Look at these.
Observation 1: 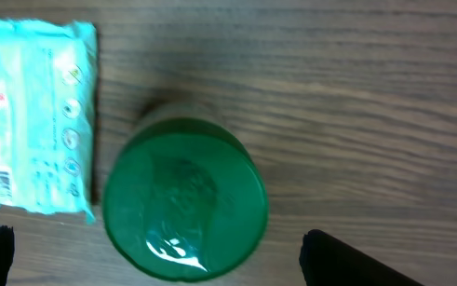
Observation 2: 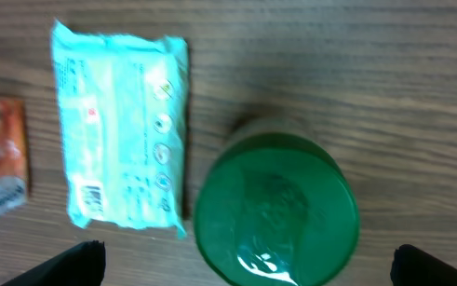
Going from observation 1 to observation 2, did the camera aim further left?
yes
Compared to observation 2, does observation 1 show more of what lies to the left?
no
